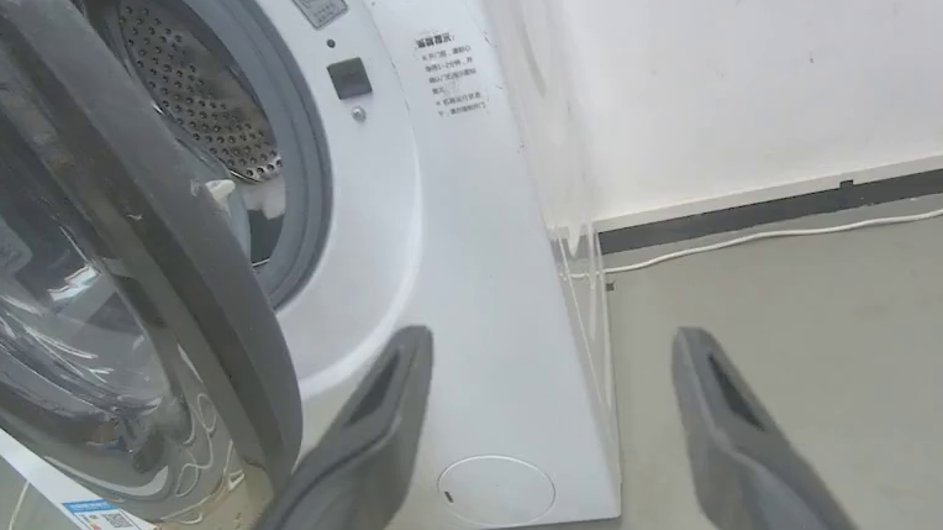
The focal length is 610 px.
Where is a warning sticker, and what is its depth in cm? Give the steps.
Pixel: (447, 59)
Endpoints: (438, 33), (465, 112)
Span in pixels = √((465 - 438)² + (112 - 33)²) = 83 px
Physical span ≈ 4.5 cm
Depth = focal length × physical span / span in pixels = 610 × 4.5 / 83 = 33.1 cm
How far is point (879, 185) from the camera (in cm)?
91.5
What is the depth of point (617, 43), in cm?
83.6
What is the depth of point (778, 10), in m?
0.798
